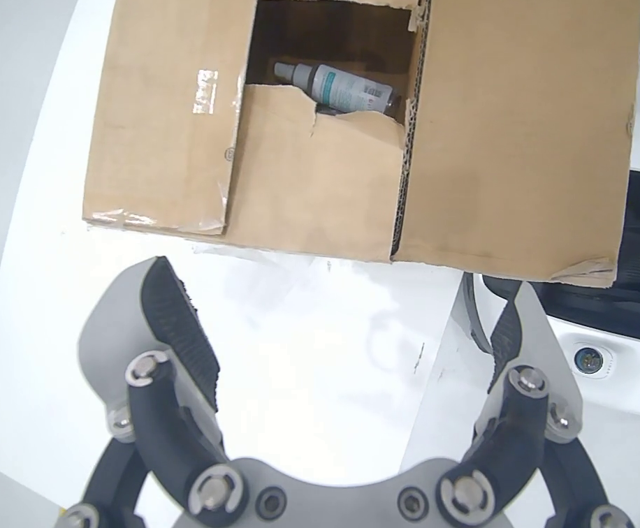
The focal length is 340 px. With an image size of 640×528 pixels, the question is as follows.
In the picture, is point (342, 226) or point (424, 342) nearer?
point (342, 226)

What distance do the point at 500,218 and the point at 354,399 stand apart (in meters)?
0.282

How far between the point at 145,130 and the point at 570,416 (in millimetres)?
295

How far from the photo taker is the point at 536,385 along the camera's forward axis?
77 mm

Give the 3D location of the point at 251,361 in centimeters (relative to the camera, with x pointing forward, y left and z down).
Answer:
(41.0, 8.3, 11.9)

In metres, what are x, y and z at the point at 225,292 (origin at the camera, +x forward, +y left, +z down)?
(0.417, 0.116, 0.036)

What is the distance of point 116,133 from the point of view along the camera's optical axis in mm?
257

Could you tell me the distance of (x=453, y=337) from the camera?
3.093 ft

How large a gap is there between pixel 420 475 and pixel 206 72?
0.277 m

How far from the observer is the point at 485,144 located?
0.191 m

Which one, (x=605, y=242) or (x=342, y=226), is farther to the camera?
(x=342, y=226)

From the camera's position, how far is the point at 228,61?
24.3cm

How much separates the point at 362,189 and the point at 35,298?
493 mm

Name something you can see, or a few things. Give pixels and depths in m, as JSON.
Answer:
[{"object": "pale spray bottle", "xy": [340, 90], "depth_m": 0.349}, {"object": "box", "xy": [513, 70], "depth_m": 0.184}]

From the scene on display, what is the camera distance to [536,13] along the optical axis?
0.585 feet

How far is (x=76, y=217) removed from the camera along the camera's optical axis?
0.457 meters

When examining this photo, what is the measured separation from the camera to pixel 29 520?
1.204 m

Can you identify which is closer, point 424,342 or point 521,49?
point 521,49
